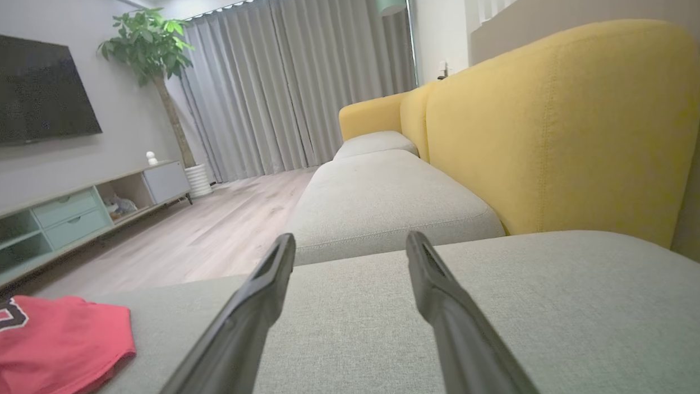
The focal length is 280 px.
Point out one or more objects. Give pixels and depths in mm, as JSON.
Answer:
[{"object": "garment", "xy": [55, 342], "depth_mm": 298}, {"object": "TV cabinet", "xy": [72, 212], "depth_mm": 1754}, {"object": "potted plant", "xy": [151, 50], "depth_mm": 2753}]

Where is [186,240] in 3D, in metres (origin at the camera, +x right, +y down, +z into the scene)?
(-1.128, 0.300, 1.867)

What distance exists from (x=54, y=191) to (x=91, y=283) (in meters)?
1.032

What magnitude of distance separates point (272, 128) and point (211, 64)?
1.042 meters

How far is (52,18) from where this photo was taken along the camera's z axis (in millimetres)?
2143

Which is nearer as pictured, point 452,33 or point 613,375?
point 613,375

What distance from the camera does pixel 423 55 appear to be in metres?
2.875

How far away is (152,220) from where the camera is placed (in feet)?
8.474

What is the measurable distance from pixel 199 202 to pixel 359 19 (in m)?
2.745

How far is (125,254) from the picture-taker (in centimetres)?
183.3

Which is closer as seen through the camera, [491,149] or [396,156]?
[491,149]

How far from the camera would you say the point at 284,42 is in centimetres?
342.0

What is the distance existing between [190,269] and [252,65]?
290.6 centimetres

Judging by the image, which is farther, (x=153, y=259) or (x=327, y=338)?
(x=153, y=259)

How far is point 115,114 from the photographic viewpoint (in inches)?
102.44

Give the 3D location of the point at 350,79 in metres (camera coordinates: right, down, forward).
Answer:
(0.009, -1.429, 3.507)

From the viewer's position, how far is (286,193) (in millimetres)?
2585
